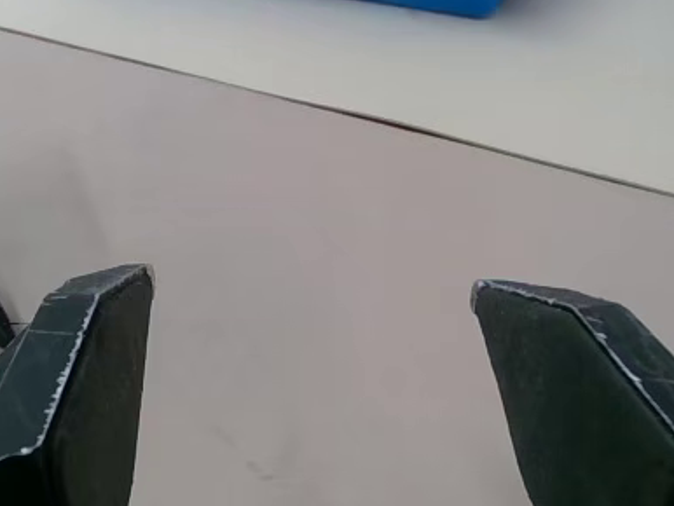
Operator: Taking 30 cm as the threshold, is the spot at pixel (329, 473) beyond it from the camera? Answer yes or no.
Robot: no
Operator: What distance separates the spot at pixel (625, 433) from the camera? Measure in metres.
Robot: ~0.070 m
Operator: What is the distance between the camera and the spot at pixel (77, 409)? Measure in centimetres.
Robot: ~6.3 cm
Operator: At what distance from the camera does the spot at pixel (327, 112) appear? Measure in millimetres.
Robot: ~357 mm
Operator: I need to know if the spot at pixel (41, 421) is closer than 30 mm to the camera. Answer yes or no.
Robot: no
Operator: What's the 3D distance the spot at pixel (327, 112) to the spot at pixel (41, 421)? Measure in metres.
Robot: ~0.312 m
